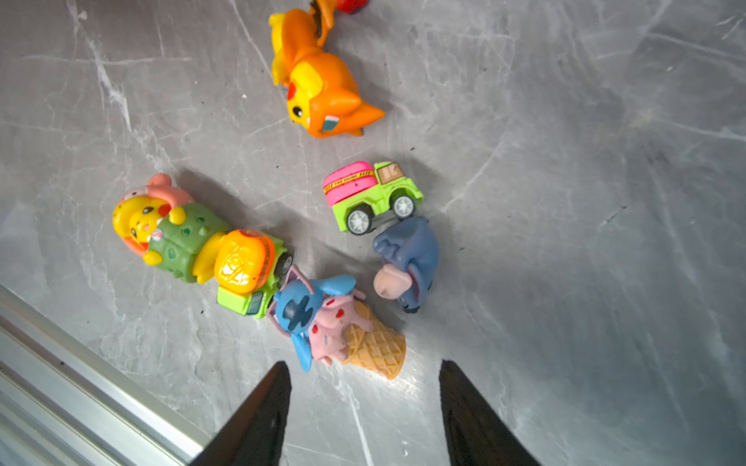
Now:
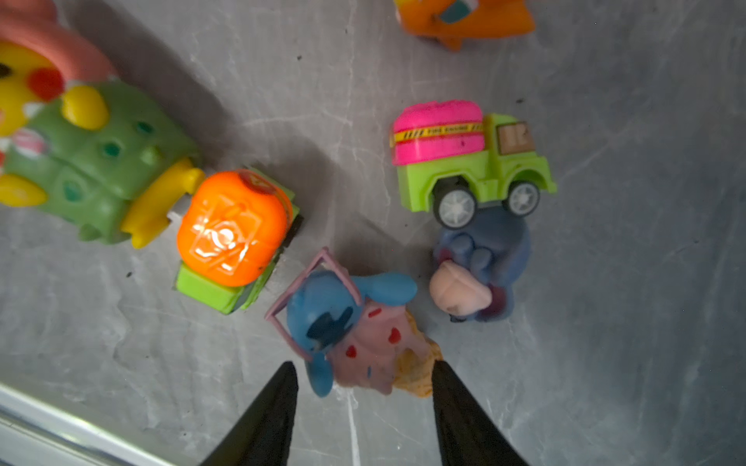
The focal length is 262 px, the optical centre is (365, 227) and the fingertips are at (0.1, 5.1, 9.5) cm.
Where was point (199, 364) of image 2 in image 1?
[243, 374]
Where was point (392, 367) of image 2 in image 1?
[341, 336]
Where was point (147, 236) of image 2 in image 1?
[205, 276]
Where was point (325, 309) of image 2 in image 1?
[291, 298]
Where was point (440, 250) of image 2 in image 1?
[381, 258]
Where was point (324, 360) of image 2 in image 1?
[300, 337]
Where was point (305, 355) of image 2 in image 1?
[288, 335]
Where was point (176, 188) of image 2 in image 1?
[216, 247]
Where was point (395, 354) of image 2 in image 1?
[342, 327]
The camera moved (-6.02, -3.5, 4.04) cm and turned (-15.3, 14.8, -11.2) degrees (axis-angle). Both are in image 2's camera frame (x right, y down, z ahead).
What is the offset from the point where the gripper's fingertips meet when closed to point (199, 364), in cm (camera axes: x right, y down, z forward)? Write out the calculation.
In image 1: (243, 374)
Lens distortion: small
Corrected for the turn = (243, 374) rotated by (15.3, -14.8, 11.2) degrees = (143, 276)
Disparity in y = 276 - 364 = -88 px
Pixels from centre = 276 - 227 = 49 px
Depth = (focal length · move down - pixels from centre · move ahead) / disparity = (262 · (-3.5) - 49 · 4.04) / (-88) = (-917 - 197.96) / (-88) = -1114.96 / (-88) = 12.7 cm
Right of the camera ≈ -8.0 cm
Down from the camera ≈ 6.2 cm
From the fingertips = (right, down, depth) - fingertips = (-8.0, 6.2, 12.7) - (0.1, 5.1, 9.5) = (-8.1, 1.1, 3.2) cm
If I closed now, would that point be between the fingertips? no
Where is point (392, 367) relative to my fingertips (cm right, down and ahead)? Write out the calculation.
In image 1: (341, 336)
Lens distortion: small
Corrected for the turn = (341, 336) rotated by (15.3, -14.8, 11.2) degrees = (259, 252)
Disparity in x = 259 - 392 = -133 px
Pixels from centre = 259 - 365 = -106 px
Depth = (focal length · move right - pixels from centre · move ahead) / disparity = (262 · (-6.02) - (-106) · 4.04) / (-133) = (-1577.24 - (-428.24)) / (-133) = -1149 / (-133) = 8.6 cm
Right of the camera ≈ 0.9 cm
Down from the camera ≈ 4.3 cm
From the fingertips = (right, down, depth) - fingertips = (0.9, 4.3, 8.6) - (0.1, 5.1, 9.5) = (0.8, -0.8, -0.9) cm
If I closed now, would that point be between the fingertips? maybe
